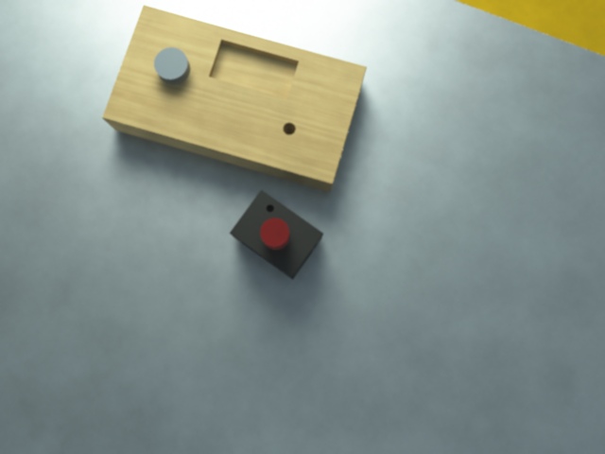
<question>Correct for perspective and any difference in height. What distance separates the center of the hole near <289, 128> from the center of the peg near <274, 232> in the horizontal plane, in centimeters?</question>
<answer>10 centimeters.</answer>
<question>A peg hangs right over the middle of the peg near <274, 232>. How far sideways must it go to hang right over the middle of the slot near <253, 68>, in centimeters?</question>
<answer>16 centimeters.</answer>
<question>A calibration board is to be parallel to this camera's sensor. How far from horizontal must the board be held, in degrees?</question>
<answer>8 deg.</answer>
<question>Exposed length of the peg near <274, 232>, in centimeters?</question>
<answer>3 centimeters.</answer>
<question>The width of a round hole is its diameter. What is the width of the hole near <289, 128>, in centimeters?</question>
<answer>1 centimeter.</answer>
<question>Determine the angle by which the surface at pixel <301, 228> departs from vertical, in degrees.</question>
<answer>90 deg.</answer>
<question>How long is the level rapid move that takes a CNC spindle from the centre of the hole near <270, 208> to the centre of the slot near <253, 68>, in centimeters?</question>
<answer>13 centimeters.</answer>
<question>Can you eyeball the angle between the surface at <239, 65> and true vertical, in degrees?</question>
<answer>90 deg.</answer>
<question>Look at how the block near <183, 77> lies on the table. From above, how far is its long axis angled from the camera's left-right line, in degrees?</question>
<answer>16 deg.</answer>
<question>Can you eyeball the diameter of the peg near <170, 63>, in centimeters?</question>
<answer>3 centimeters.</answer>
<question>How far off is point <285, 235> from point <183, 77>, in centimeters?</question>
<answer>18 centimeters.</answer>
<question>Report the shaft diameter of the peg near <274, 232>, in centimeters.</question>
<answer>2 centimeters.</answer>
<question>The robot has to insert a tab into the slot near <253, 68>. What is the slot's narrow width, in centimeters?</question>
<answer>4 centimeters.</answer>
